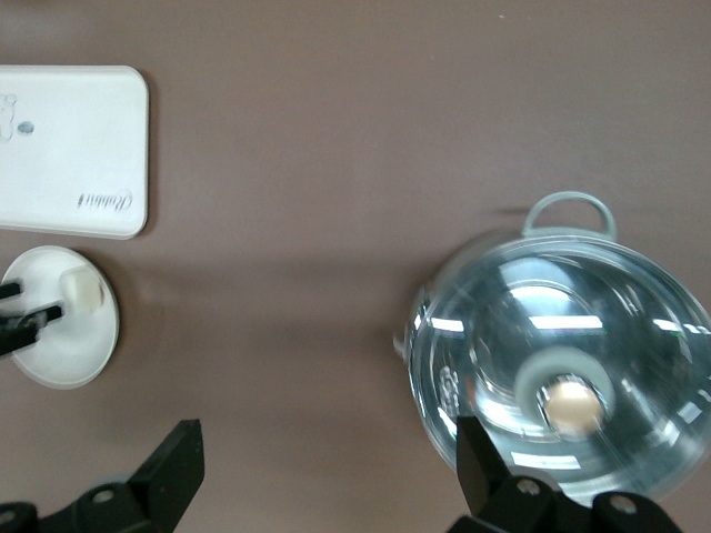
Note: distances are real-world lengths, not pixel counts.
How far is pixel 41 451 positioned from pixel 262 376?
402 millimetres

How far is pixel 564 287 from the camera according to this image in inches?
17.10

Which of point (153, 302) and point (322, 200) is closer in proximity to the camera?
point (322, 200)

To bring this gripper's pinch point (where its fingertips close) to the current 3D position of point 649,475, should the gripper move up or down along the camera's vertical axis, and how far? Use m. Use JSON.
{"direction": "down", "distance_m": 0.116}

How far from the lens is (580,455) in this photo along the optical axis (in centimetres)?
40.4

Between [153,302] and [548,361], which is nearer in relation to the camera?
[548,361]

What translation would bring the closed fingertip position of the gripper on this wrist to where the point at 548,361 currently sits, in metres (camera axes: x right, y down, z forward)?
(0.156, 0.011, 0.163)

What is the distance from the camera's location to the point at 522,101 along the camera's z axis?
45.9 centimetres

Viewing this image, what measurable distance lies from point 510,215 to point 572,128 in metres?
0.110

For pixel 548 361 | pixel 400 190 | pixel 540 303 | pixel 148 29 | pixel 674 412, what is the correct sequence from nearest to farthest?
pixel 548 361 < pixel 674 412 < pixel 540 303 < pixel 400 190 < pixel 148 29

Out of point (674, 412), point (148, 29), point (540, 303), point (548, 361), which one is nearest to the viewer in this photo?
point (548, 361)

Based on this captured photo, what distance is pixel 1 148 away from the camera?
606 mm

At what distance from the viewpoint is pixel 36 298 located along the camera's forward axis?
0.619 meters

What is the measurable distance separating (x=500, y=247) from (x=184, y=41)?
463 mm

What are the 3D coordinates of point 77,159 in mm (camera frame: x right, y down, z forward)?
(-384, -149, 582)

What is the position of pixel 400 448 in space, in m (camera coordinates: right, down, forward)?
(0.052, 0.224, 0.532)

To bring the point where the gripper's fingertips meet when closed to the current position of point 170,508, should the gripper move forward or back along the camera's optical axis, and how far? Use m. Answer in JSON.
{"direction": "back", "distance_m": 0.041}

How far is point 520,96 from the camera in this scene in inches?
18.06

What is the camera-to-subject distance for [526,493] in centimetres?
10.0

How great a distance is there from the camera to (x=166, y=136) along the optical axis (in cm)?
55.5

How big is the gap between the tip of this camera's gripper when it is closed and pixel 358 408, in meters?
0.392

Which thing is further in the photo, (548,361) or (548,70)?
(548,70)

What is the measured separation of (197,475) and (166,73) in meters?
0.546

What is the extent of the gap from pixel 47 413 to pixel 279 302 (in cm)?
42.7

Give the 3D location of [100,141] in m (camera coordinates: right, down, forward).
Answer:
(-0.345, -0.170, 0.571)

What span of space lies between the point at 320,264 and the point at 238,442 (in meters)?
0.273

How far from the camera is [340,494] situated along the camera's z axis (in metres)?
0.557
